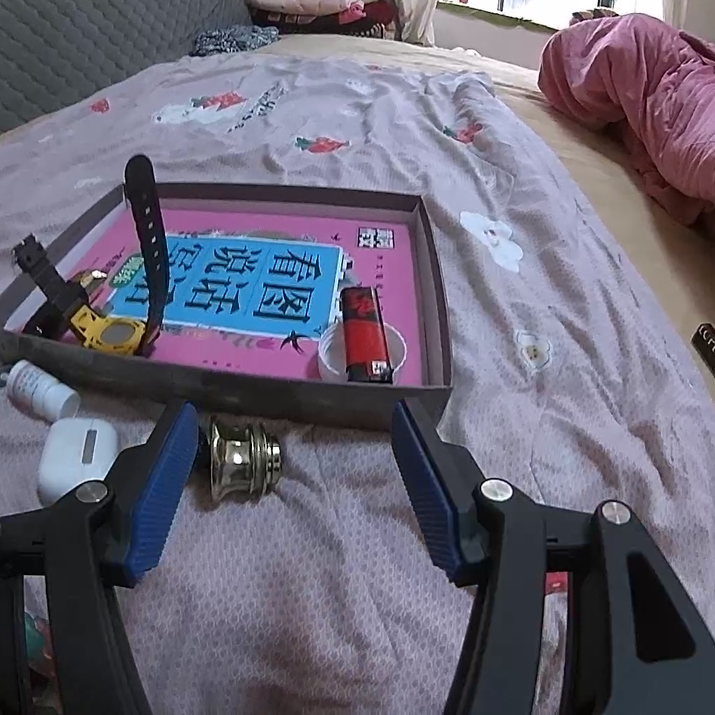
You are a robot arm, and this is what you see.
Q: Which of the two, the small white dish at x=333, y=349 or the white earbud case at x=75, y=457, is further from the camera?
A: small white dish
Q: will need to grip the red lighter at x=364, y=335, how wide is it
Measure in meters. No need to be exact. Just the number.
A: 0.02
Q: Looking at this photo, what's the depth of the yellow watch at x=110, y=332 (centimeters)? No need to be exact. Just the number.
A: 25
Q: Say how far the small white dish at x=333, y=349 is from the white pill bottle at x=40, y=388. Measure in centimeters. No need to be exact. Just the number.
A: 18
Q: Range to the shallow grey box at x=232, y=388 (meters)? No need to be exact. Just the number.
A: 0.22
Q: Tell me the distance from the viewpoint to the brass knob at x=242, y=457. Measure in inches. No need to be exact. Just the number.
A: 7
